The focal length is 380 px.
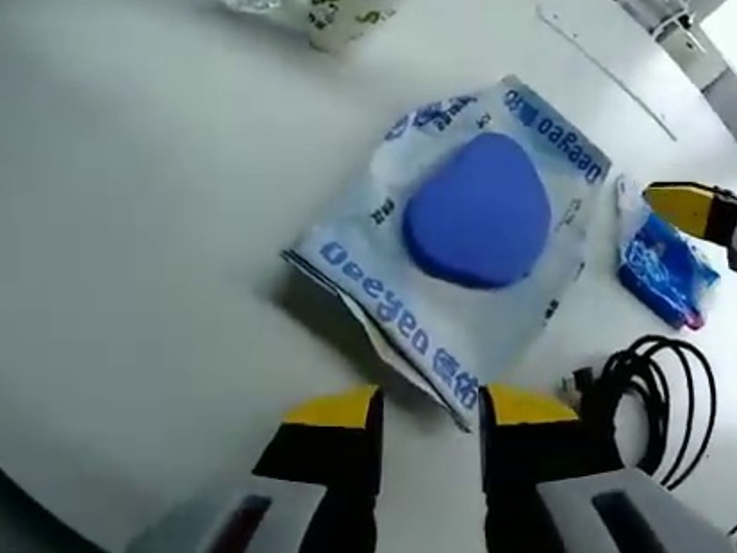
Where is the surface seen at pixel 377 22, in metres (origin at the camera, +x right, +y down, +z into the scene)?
(0.000, -0.139, 0.174)

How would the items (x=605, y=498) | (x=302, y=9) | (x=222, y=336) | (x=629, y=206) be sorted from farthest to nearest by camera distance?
(x=629, y=206) > (x=302, y=9) > (x=222, y=336) > (x=605, y=498)

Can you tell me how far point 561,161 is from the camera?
220mm

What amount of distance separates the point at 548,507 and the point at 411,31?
28.7 centimetres

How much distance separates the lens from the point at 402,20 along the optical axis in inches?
9.26

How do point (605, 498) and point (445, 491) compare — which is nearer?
point (605, 498)

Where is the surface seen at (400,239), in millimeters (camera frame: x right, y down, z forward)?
(14, -16, 167)

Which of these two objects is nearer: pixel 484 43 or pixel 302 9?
pixel 302 9

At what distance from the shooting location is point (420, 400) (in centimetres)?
15.4

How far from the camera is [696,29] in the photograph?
2.133 meters

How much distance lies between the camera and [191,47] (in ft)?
0.546

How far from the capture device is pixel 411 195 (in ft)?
0.578

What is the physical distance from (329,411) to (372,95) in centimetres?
17.1

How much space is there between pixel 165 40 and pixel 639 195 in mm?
395

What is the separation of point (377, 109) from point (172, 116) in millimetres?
112

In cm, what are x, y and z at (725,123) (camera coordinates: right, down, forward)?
(144.3, -57.9, 91.9)

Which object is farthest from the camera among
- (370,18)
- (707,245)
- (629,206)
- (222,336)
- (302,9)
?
(707,245)

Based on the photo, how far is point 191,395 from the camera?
4.90 inches

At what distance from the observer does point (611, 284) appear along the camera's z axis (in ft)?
0.726

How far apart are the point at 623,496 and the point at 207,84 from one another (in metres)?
0.220

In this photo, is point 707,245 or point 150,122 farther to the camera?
point 707,245

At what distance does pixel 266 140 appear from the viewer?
167mm

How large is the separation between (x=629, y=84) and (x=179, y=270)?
0.565 m
